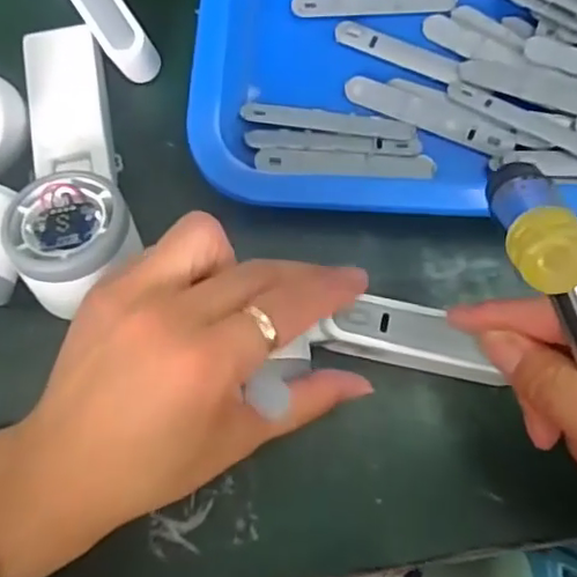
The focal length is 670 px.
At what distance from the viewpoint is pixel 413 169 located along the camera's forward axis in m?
0.36

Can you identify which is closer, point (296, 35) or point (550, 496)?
point (550, 496)

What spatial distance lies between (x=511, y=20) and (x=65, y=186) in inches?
10.42

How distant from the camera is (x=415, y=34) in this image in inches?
14.79

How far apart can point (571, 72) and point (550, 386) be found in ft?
0.62

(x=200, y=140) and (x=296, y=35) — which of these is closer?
(x=200, y=140)

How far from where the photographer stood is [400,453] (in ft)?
1.11

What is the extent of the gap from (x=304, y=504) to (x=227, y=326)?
13.1 centimetres

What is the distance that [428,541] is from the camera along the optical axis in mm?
329

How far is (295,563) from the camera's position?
0.33 metres

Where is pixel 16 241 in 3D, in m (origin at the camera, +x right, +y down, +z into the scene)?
(-0.124, -0.022, 0.298)

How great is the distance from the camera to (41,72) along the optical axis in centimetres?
35.1

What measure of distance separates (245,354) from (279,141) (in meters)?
0.15

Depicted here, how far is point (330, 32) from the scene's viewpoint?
377mm

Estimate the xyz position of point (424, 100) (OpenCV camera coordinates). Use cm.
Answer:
(7.4, -10.5, 36.2)

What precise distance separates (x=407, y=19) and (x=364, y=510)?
268 millimetres

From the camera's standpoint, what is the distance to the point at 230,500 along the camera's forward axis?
1.096 feet

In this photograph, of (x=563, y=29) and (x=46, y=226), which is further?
(x=563, y=29)

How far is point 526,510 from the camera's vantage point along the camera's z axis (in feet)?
1.07

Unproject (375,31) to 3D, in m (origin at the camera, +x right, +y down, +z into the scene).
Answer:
(0.049, -0.149, 0.374)

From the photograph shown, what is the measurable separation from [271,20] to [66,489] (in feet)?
0.90
